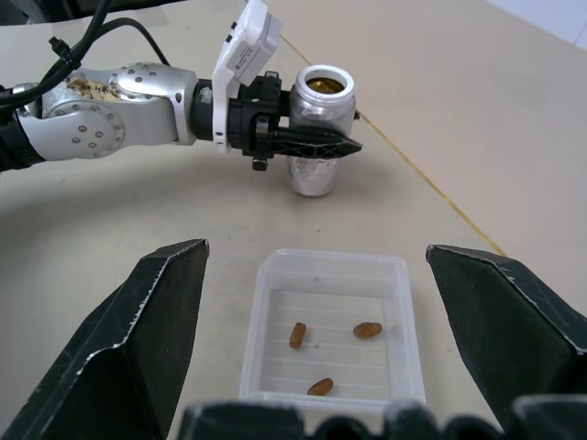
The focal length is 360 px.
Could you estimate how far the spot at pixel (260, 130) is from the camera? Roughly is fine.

0.28 m

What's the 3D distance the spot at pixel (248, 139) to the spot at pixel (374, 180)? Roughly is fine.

0.14 m

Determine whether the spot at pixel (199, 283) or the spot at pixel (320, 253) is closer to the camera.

the spot at pixel (199, 283)

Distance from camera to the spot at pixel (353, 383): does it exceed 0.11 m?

yes

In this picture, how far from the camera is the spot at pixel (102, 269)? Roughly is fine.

0.29 m

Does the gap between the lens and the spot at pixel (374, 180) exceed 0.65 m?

no

